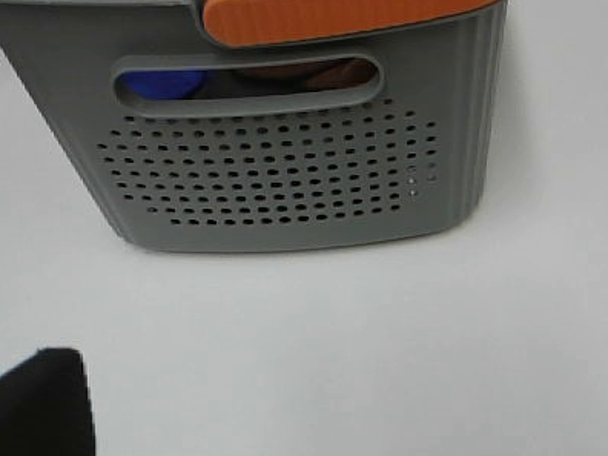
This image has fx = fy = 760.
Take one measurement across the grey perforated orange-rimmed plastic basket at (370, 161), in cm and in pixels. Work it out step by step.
True size ~ 22.1 cm
Edge pixels: (8, 55), (498, 55)
Size in pixels = 498 - 8 = 490 px
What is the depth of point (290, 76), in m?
0.459
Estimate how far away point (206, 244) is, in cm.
44.2
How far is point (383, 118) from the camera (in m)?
0.366
